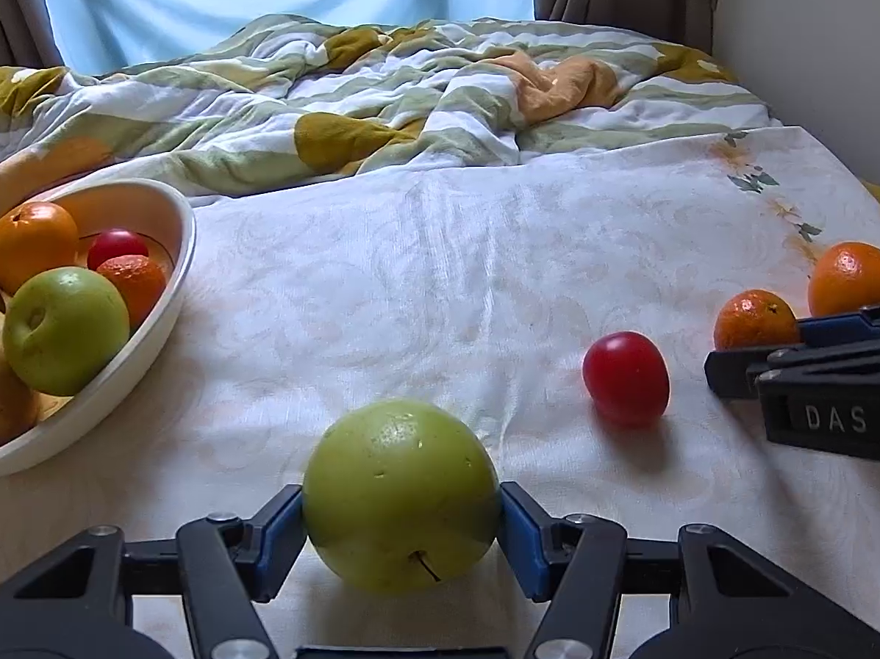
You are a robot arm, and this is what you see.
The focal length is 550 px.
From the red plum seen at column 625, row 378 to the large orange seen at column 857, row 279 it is 4.9 inches.
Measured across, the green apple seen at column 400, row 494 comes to 1.9 inches.
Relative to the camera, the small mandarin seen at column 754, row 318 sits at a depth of 6.8 inches.
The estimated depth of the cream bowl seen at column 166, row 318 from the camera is 8.0 inches.
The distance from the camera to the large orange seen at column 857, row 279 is 6.6 inches.
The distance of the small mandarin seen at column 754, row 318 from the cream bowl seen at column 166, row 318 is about 8.9 inches.
